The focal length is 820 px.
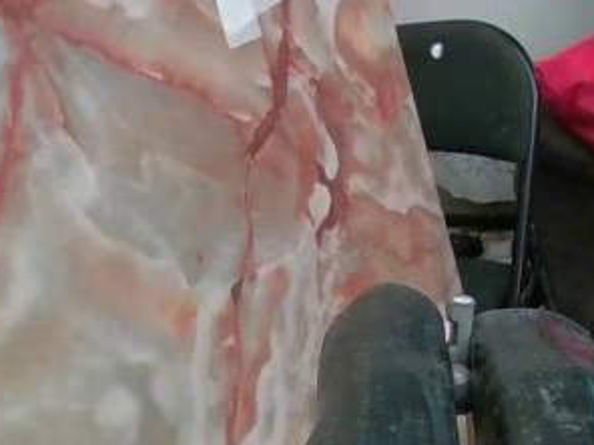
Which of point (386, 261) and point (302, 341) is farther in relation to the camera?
point (386, 261)

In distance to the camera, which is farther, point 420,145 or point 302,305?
point 420,145

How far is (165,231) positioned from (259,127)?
101 millimetres

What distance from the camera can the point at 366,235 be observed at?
22.08 inches

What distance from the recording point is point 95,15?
38.4 centimetres

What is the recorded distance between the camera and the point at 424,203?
638 mm

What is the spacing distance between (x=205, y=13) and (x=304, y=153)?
0.106m

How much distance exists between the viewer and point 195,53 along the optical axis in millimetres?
436

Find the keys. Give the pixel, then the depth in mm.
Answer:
[462, 313], 98 mm

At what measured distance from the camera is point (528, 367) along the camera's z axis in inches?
2.95

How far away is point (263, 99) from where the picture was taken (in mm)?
481

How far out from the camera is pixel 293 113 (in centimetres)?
50.4

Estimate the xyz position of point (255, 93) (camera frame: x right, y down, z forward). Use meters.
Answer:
(-0.022, -0.072, 0.474)

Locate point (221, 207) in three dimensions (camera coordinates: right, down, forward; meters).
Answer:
(-0.039, -0.007, 0.442)

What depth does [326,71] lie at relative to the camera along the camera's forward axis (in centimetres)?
53.9

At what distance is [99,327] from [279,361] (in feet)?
0.438

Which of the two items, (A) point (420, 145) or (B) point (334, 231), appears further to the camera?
(A) point (420, 145)

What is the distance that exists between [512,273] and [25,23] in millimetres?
779
